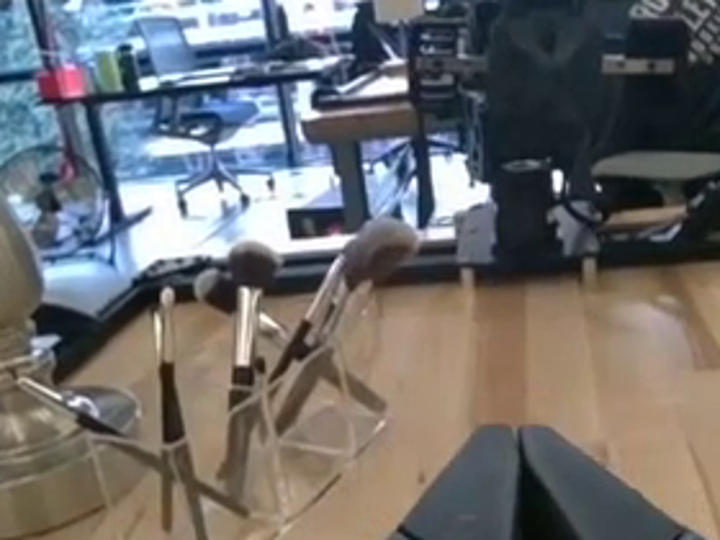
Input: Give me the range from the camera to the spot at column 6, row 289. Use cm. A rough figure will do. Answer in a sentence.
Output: The spot at column 6, row 289 lies at roughly 47 cm from the camera.
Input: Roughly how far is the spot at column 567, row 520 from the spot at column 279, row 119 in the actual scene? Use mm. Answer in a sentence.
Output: distance from the spot at column 567, row 520 to the spot at column 279, row 119 is roughly 4720 mm
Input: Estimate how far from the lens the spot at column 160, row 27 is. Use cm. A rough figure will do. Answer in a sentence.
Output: Seen from the camera, the spot at column 160, row 27 lies at a depth of 460 cm.
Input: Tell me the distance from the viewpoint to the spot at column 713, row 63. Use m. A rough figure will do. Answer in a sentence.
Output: Along the camera's viewing axis, the spot at column 713, row 63 is 1.22 m out.
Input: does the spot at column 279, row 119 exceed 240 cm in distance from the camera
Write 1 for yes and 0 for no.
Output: 1
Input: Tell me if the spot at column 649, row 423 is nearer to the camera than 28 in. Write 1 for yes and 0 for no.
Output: 1
